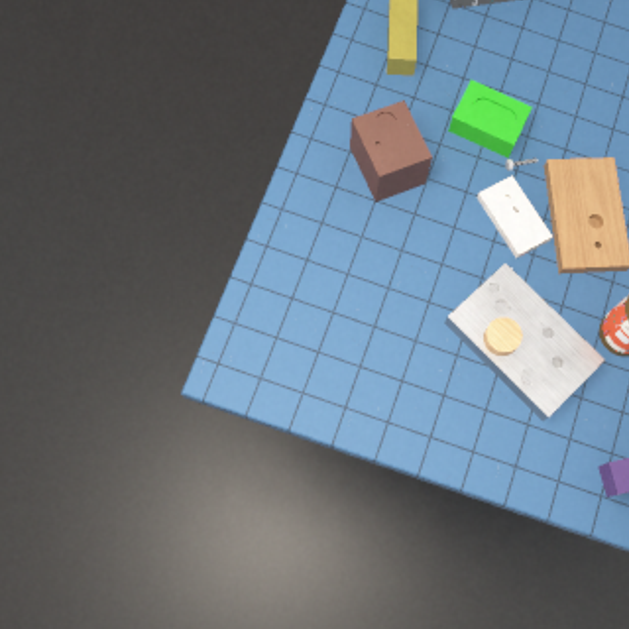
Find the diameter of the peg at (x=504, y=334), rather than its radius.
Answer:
1.7 in
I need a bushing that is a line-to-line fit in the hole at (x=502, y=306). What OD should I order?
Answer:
0.8 in
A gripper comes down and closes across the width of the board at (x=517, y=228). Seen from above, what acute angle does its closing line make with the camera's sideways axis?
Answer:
26 deg
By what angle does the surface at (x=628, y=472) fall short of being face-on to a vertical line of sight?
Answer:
0 deg
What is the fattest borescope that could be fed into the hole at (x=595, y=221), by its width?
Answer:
0.8 in
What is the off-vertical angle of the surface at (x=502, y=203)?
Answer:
90 deg
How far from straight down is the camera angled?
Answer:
18 deg
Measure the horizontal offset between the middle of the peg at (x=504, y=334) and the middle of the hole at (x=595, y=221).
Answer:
8.4 in
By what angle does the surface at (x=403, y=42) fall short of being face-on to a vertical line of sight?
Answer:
0 deg
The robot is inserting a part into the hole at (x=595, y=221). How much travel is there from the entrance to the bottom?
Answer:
0.5 in
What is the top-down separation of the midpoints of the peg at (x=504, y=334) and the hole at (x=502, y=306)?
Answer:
1.6 in
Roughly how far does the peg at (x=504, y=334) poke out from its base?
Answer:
0.7 in
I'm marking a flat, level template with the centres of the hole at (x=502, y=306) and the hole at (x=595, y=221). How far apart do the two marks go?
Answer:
7.1 in
